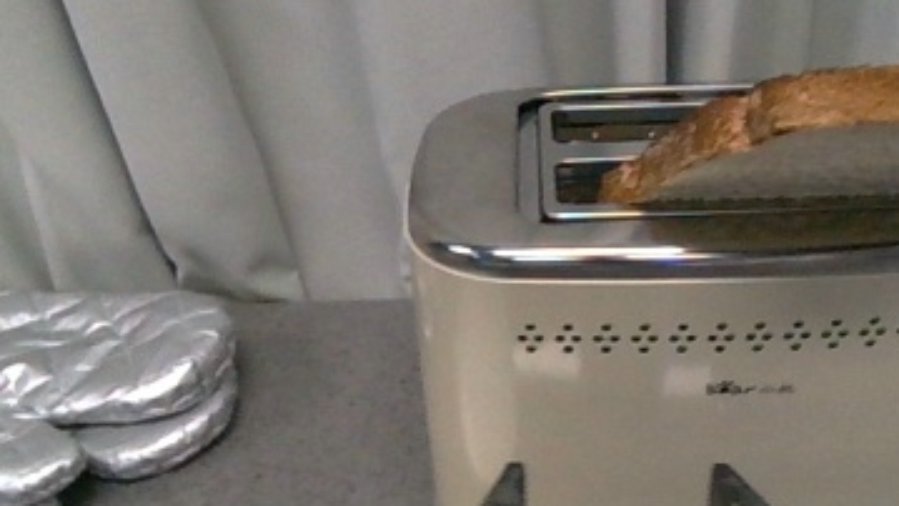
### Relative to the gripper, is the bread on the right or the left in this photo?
Right

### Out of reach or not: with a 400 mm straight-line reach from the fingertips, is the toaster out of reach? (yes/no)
No

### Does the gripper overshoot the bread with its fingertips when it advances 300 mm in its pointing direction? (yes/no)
Yes

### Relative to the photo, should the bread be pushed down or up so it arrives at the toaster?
Down

